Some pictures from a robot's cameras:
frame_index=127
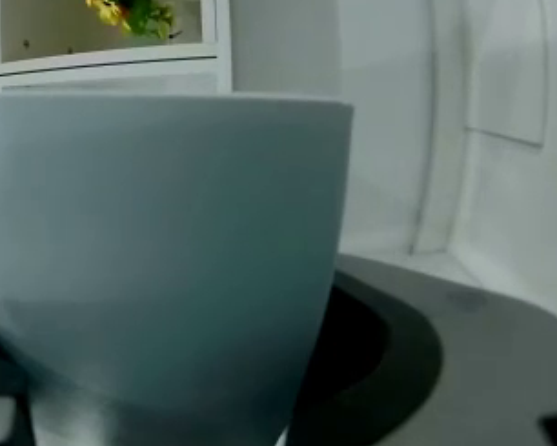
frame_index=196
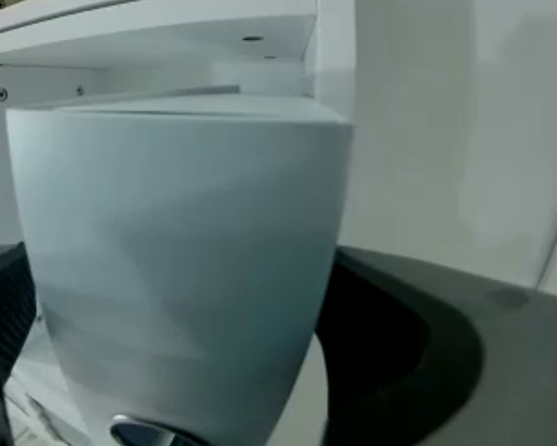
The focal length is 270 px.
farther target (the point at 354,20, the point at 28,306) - The point at 354,20.
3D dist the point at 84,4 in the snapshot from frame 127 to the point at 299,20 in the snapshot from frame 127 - 0.455 m.
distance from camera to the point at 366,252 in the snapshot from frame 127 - 0.695 m.
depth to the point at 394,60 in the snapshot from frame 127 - 0.504 m.
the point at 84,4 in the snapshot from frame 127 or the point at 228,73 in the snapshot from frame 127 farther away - The point at 84,4 in the snapshot from frame 127.
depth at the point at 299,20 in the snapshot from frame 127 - 0.443 m.
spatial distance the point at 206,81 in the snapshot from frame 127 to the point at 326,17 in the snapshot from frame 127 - 0.265 m.
